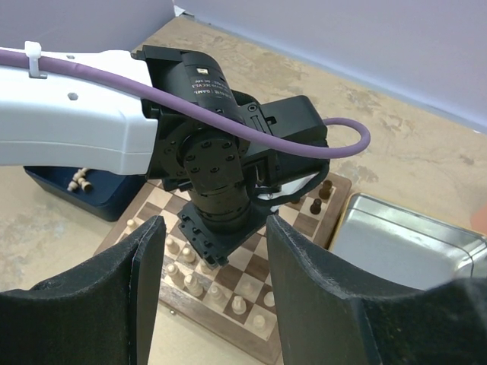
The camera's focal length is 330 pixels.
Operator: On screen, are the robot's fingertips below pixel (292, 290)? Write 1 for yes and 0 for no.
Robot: 0
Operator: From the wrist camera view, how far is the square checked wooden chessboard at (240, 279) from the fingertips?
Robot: 310 mm
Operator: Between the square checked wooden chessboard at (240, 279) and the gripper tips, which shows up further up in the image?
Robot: The gripper tips
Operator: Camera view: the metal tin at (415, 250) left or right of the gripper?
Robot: Right
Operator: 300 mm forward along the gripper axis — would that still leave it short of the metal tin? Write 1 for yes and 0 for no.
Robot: 0
